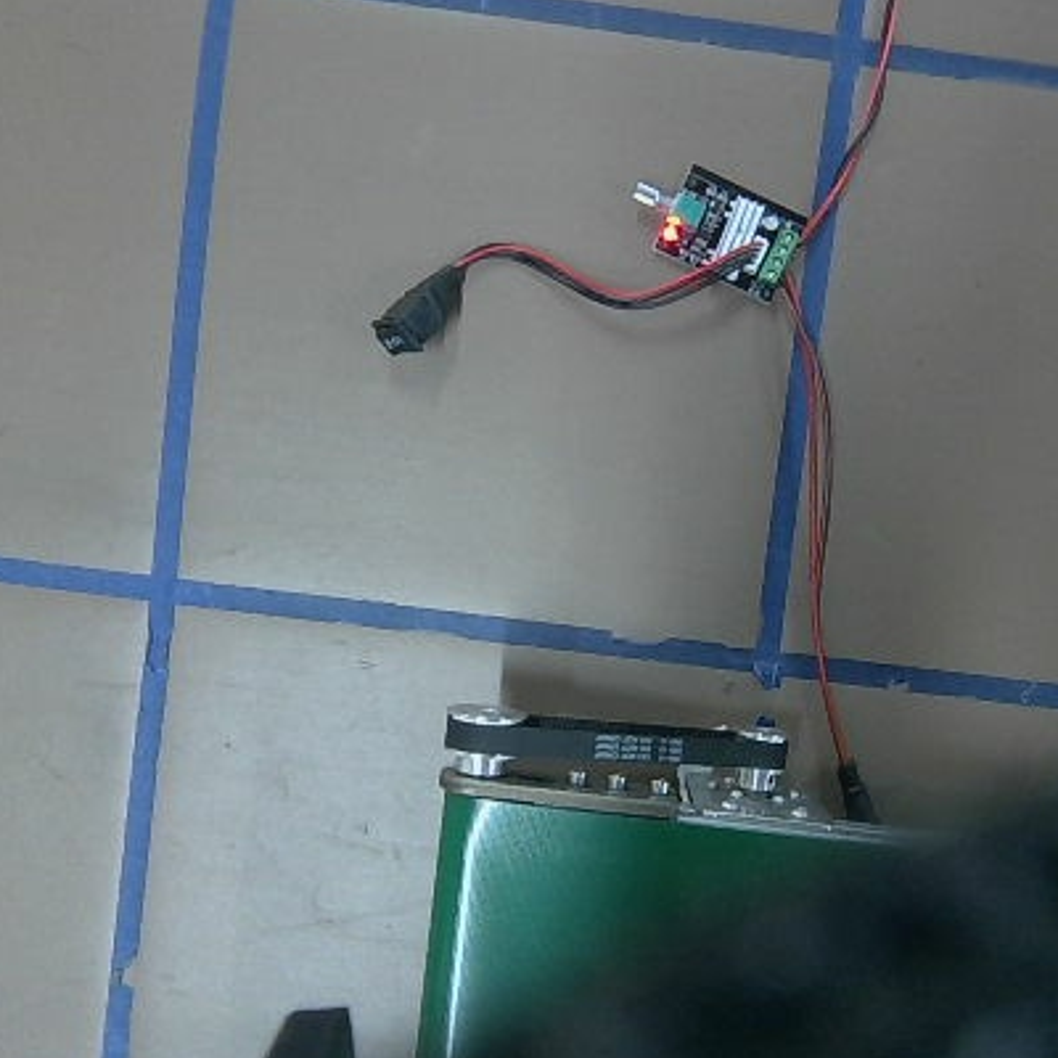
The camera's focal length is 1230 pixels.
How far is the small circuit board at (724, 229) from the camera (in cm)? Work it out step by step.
True size: about 5.6 cm
Opposite edges: (657, 198), (789, 260)
Size in pixels = sqrt((789 - 657)^2 + (260 - 198)^2) = 146 px
Distance from the camera = focal length * true size / size in pixels = 1230 * 5.6 / 146 = 47.2 cm
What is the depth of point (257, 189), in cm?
46.9
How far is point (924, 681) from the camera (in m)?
0.485
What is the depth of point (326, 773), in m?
0.483
